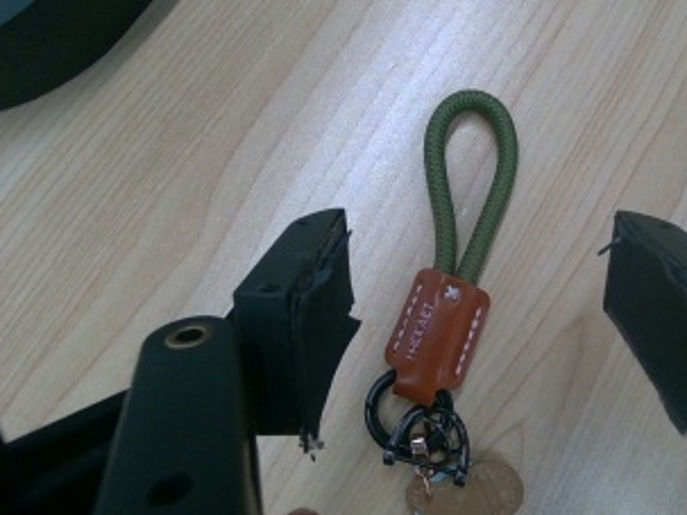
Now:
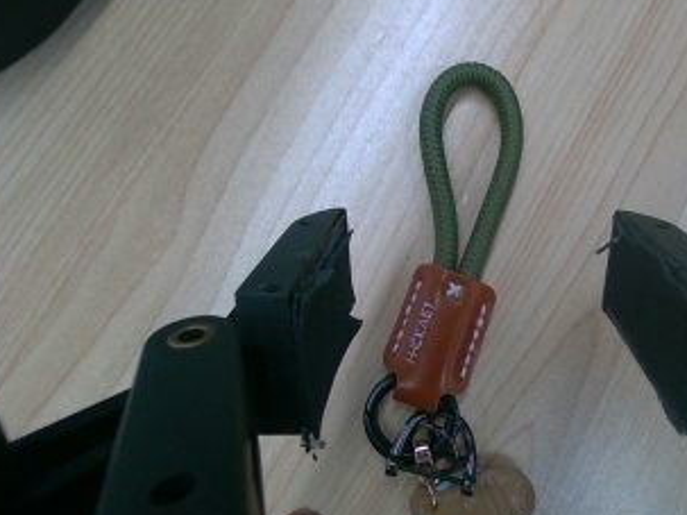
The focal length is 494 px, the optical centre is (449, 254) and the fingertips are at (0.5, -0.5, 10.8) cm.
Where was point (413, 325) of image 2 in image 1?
[413, 324]
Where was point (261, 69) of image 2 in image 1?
[284, 91]
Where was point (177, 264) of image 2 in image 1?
[200, 264]
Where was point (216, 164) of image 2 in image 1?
[239, 175]
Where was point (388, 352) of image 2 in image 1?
[390, 350]
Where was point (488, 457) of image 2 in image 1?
[480, 452]
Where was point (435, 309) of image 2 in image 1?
[433, 310]
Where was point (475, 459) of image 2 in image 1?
[467, 452]
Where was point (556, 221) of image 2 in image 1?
[547, 234]
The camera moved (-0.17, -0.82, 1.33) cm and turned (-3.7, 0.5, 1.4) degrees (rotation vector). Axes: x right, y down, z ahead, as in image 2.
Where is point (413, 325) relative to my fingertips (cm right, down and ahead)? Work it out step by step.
Same point in image 1: (413, 324)
Lens distortion: small
With the camera's turn undone = (413, 324) rotated by (3.7, -0.5, -1.4) degrees = (410, 293)
Shift in y = 293 - 325 = -32 px
Pixels from centre = 293 - 254 = 39 px
Depth = (focal length * move down - pixels from centre * move ahead) / shift = (494 * (-0.82) - 39 * 1.33) / (-32) = (-405.08 - 51.87) / (-32) = -456.95 / (-32) = 14.3 cm
Right of the camera = (x - centre x) * depth / focal length = (413 - 449) * 14.3 / 494 = -1.0 cm
Down from the camera = (y - centre y) * depth / focal length = (325 - 254) * 14.3 / 494 = 2.1 cm
From the fingertips = (right, down, depth) - fingertips = (-1.0, 2.1, 14.3) - (0.5, -0.5, 10.8) = (-1.5, 2.6, 3.5) cm
Between the fingers? no
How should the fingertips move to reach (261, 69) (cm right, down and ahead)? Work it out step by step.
Same point in image 1: (284, 91)
Lens distortion: small
With the camera's turn undone = (284, 91) rotated by (3.7, -0.5, -1.4) degrees = (271, 59)
Shift in x = 271 - 261 = 10 px
Pixels from centre = 271 - 449 = -178 px
Depth = (focal length * move right - pixels from centre * move ahead) / shift = (494 * (-0.17) - (-178) * 1.33) / 10 = (-83.98 - (-236.74)) / 10 = 152.76 / 10 = 15.3 cm
Right of the camera = (x - centre x) * depth / focal length = (261 - 449) * 15.3 / 494 = -5.8 cm
Down from the camera = (y - centre y) * depth / focal length = (69 - 254) * 15.3 / 494 = -5.7 cm
From the fingertips = (right, down, depth) - fingertips = (-5.8, -5.7, 15.3) - (0.5, -0.5, 10.8) = (-6.3, -5.2, 4.5) cm
Between the fingers? no
